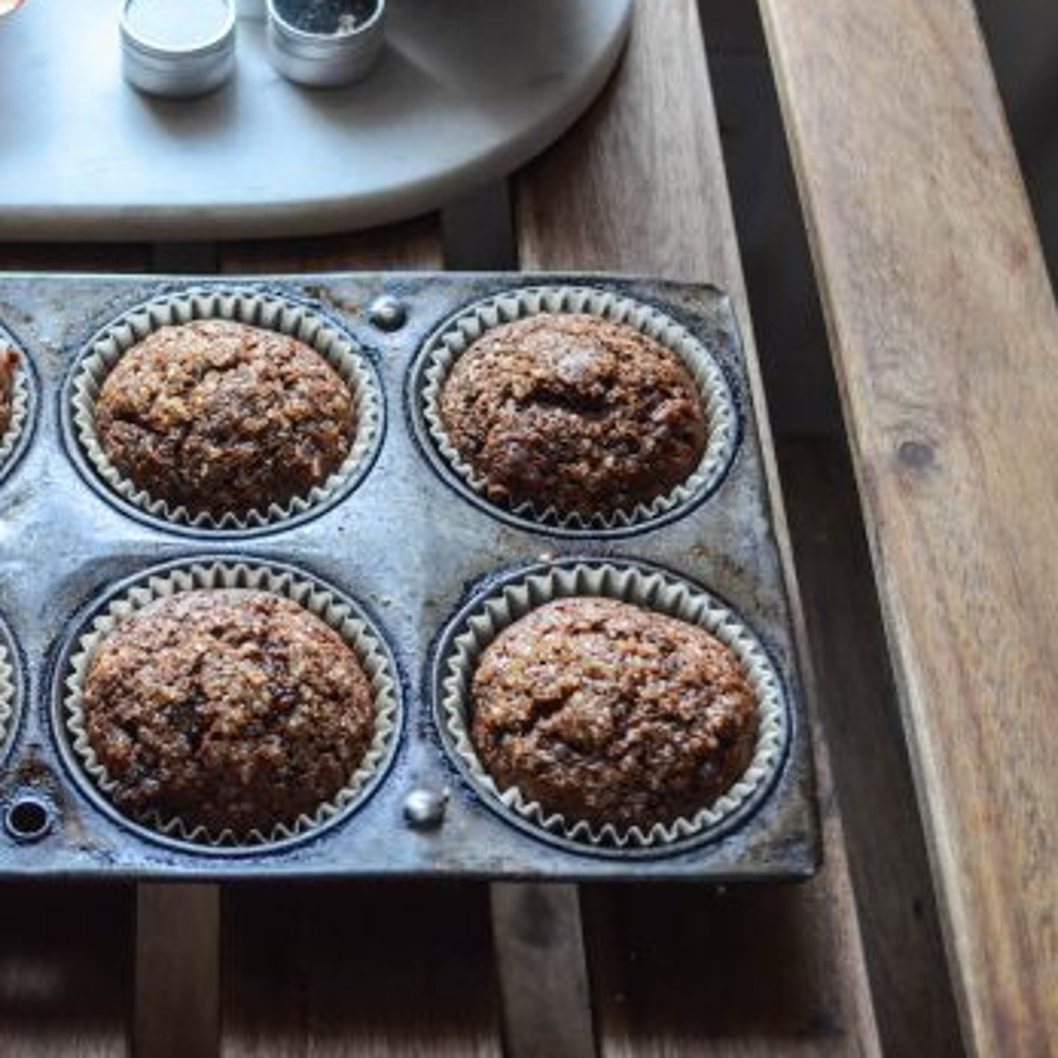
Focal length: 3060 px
What's the camera's distance to the silver tin at pixel x=178, y=35? (in inches) Roughly is fine. Return JSON.

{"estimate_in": 29}

Find the distance between the white fluted paper liner at pixel x=644, y=599 and the camera. (in inches) Roughly is fine. Return JSON.

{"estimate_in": 26}

How far off is the metal muffin pan at pixel x=44, y=605 from whoever took this picture? (in inches) Roughly is fine. Return JSON.

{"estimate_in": 26}

For this image, determine the depth of point x=172, y=172. (in inches) Roughly is fine. Return JSON.

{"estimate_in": 29}

how much behind the baked muffin at pixel x=227, y=711 is point x=358, y=251
(in inches) Roughly is fine. Return JSON.

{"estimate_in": 4}

